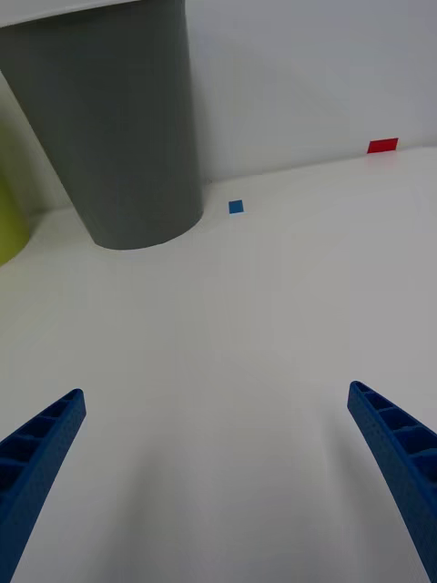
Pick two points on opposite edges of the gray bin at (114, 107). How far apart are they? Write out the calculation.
True size: about 16.2 cm
Opposite edges: (37, 133), (192, 119)
Apparent size = sqrt((192 - 37)^2 + (133 - 119)^2) = 156 px
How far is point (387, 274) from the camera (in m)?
0.324
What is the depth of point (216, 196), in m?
0.527
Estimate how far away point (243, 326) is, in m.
0.300
